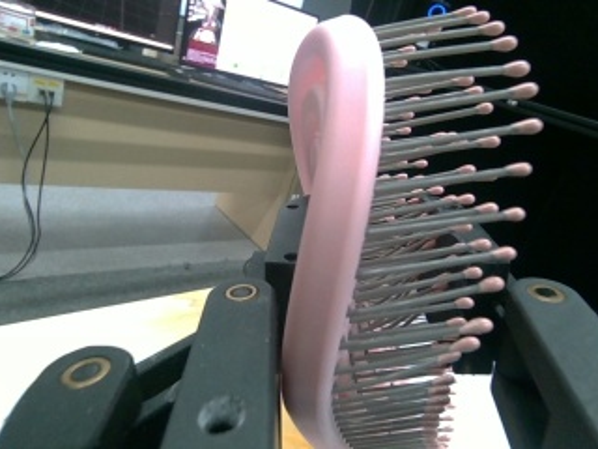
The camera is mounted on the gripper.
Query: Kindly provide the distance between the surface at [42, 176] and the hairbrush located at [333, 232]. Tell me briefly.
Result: 1.55 metres
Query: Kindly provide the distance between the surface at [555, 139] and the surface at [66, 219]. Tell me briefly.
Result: 1.92 metres
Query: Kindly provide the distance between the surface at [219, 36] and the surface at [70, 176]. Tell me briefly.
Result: 0.87 metres
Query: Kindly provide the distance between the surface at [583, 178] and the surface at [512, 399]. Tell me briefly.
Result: 1.20 metres
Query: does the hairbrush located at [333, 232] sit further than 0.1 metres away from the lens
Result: no
